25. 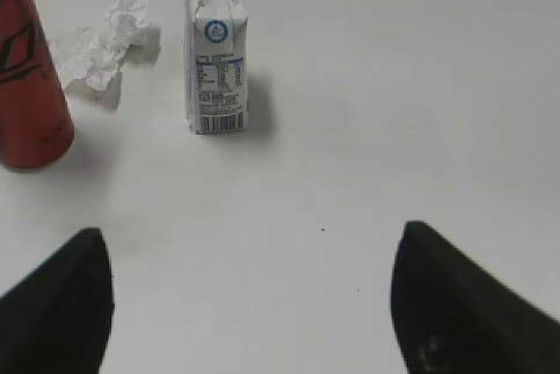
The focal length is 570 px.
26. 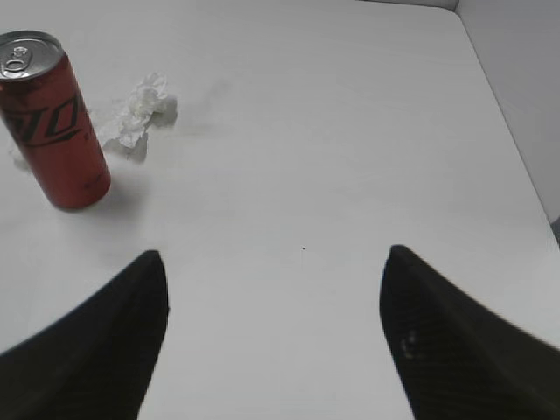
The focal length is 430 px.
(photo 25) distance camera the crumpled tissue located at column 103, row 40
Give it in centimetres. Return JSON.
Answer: {"answer_cm": 43.8}
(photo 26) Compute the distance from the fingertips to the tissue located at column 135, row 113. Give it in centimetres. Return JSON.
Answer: {"answer_cm": 35.7}
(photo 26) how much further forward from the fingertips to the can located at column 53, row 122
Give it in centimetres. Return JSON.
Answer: {"answer_cm": 19.4}
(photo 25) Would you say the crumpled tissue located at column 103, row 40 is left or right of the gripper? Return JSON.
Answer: {"answer": "left"}
